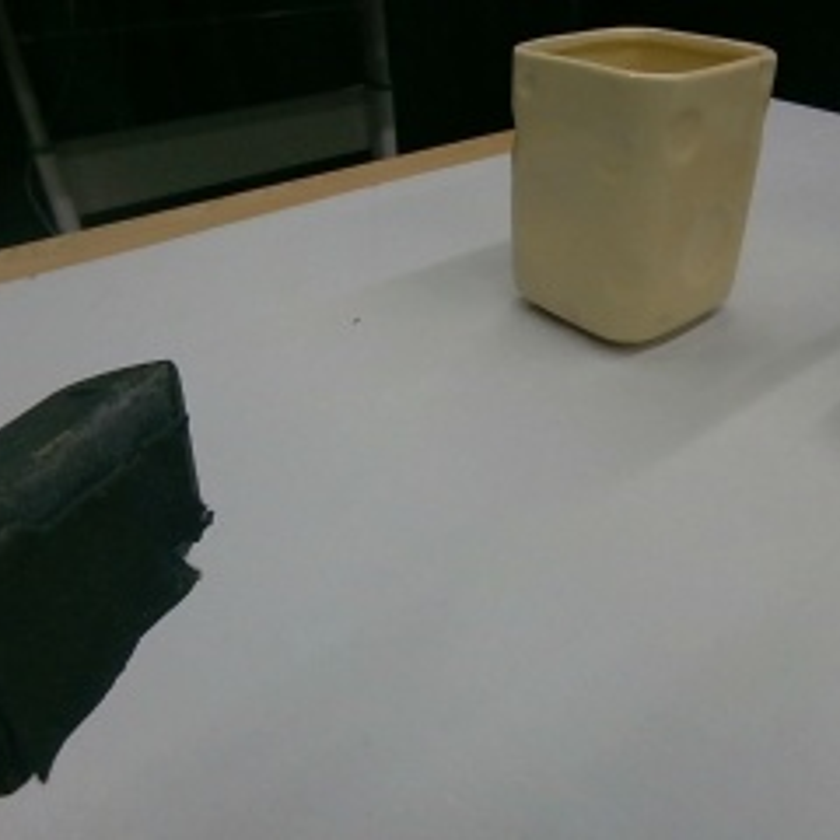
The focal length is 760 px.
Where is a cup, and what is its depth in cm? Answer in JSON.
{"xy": [638, 99], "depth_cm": 25.6}
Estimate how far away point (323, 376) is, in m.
0.301
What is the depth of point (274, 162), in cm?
173.0
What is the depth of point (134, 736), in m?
0.172
